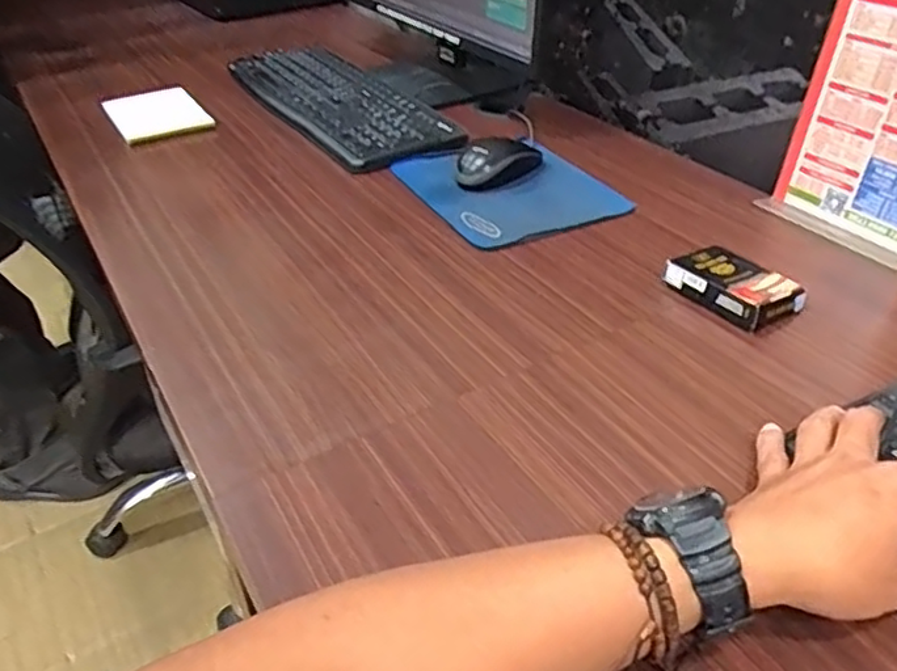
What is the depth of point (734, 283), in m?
0.590
